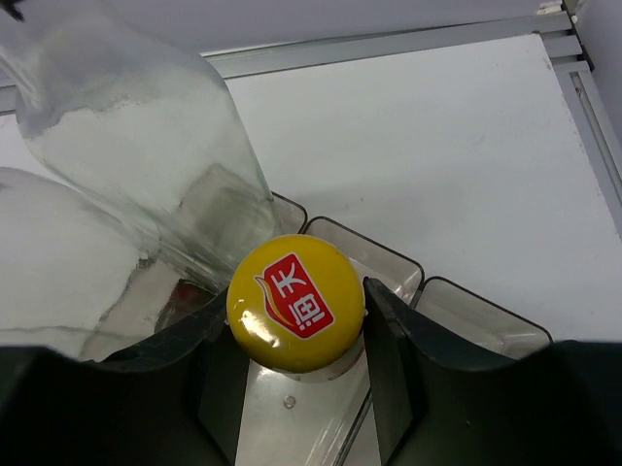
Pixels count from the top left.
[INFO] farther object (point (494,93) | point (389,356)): point (494,93)
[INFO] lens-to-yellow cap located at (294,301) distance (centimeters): 9.0
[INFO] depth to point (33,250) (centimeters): 30.5
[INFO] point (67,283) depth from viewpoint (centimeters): 29.7
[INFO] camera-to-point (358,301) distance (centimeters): 9.4
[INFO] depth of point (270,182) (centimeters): 31.3
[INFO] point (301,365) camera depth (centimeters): 9.0
